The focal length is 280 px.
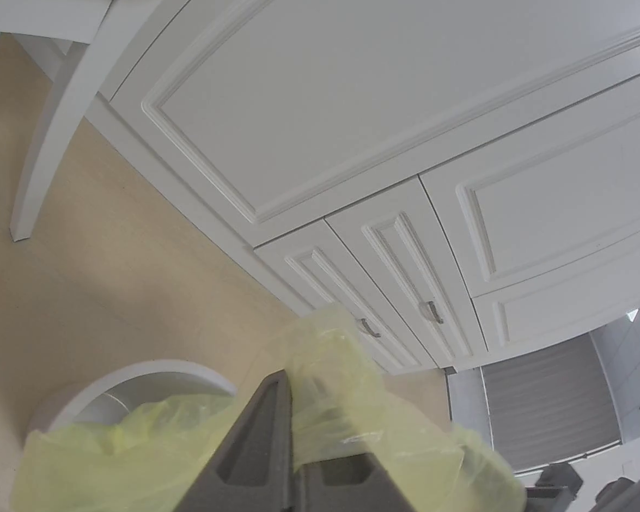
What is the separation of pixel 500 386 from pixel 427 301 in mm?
6626

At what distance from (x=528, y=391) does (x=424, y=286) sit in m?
6.639

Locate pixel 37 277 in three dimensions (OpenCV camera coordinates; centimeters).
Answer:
(-39.2, 4.0, 28.2)

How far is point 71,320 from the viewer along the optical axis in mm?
312

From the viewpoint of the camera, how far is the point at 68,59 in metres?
0.114

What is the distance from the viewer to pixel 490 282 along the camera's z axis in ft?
2.018

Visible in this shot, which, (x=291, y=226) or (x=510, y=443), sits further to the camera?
(x=510, y=443)

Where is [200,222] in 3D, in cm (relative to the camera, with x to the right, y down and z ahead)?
(-25.5, -7.0, 56.8)

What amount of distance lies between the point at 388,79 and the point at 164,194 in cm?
46.7

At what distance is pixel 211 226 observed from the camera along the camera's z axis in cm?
57.4

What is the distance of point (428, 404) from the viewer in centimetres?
166.0

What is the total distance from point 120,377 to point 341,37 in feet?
1.393

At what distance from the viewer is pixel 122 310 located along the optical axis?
389 mm

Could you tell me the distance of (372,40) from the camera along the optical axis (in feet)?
0.964

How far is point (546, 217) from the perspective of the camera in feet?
1.527

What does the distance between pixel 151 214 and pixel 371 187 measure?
419 millimetres

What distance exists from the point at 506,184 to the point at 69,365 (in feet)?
2.392

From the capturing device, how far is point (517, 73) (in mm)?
295

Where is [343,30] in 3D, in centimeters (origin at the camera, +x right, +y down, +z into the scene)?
(3.6, -27.8, 28.8)

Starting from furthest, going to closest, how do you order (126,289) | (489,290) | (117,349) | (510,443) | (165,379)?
(510,443)
(489,290)
(126,289)
(117,349)
(165,379)

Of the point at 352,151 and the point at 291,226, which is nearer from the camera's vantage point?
the point at 352,151

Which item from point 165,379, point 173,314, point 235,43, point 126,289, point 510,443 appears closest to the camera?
point 165,379

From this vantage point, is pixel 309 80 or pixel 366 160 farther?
pixel 366 160
